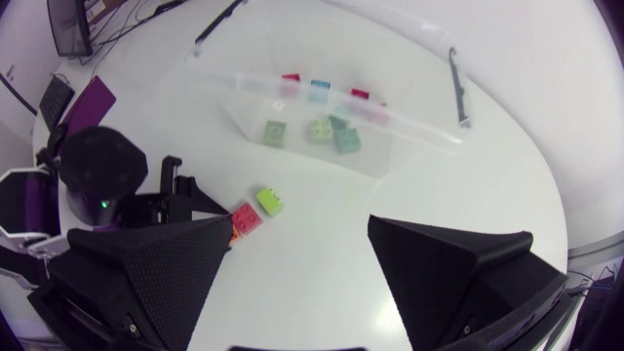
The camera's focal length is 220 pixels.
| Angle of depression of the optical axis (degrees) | 71 |
